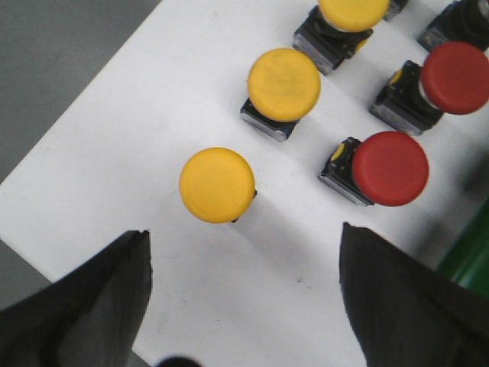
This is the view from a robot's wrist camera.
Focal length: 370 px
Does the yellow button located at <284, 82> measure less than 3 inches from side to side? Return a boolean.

true

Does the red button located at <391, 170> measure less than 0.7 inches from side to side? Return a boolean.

false

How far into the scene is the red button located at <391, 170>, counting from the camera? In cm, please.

19.0 centimetres

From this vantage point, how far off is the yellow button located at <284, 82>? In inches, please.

7.5 inches

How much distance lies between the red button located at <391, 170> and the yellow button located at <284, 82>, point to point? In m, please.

0.070 metres

